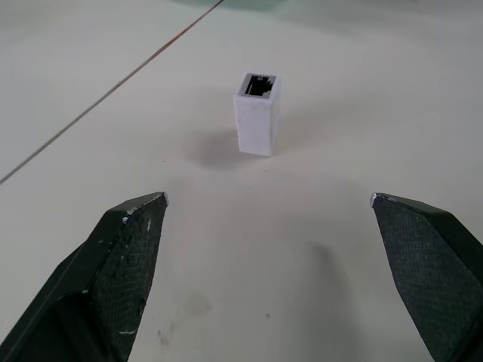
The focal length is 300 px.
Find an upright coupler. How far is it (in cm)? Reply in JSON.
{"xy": [256, 113], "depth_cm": 12.5}
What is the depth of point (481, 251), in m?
0.06
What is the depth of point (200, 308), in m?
0.10
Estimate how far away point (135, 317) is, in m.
0.07
